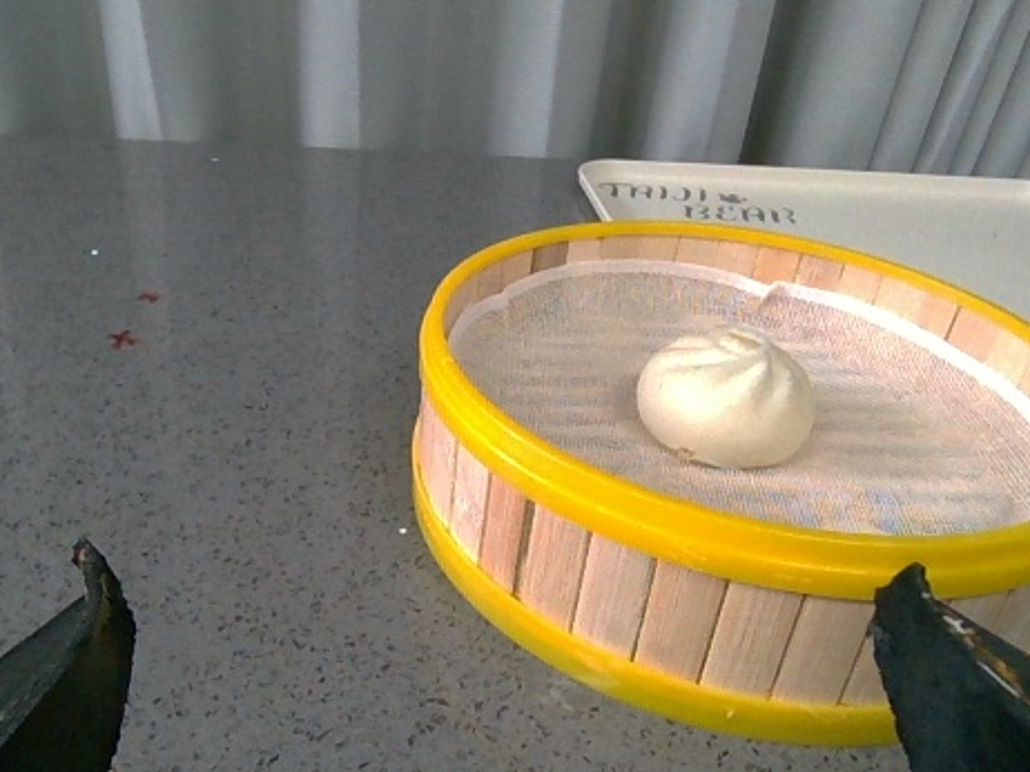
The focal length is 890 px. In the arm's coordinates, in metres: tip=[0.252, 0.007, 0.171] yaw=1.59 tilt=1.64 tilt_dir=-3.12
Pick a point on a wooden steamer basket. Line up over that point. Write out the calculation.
Wooden steamer basket: pixel (716, 619)
Where the gripper would land: below the picture
Error right in the picture ≈ 0.068 m
Error up in the picture ≈ 0.093 m
Picture right, in the arm's axes = (cos(yaw), sin(yaw)) = (cos(1.59), sin(1.59)) = (-0.019, 1.000)
Picture up, in the arm's axes = (-sin(yaw), cos(yaw)) = (-1.000, -0.019)
Move = error right × picture right + error up × picture up = 0.068 × (-0.019, 1.000) + 0.093 × (-1.000, -0.019) = (-0.094, 0.066) m
Target = tip + move = (0.252, 0.007) + (-0.094, 0.066) = (0.158, 0.073) m
Distance to move = √((-0.094)² + 0.066²) = 0.115 m
Lined up already (within 0.02 m)? 0.115 ≥ 0.02, so no
